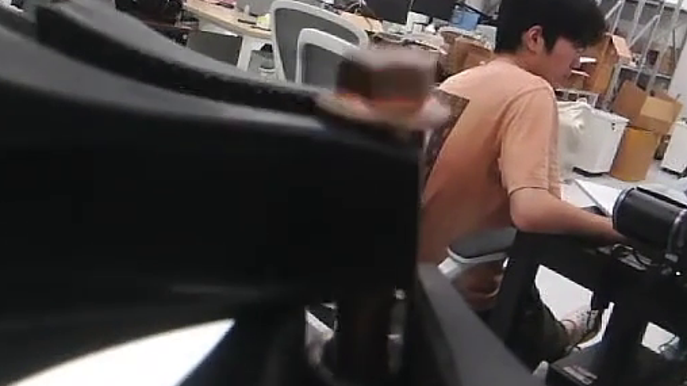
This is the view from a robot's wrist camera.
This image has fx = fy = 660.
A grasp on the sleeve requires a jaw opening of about 0.12 metres.
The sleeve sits 1.40 metres from the camera.
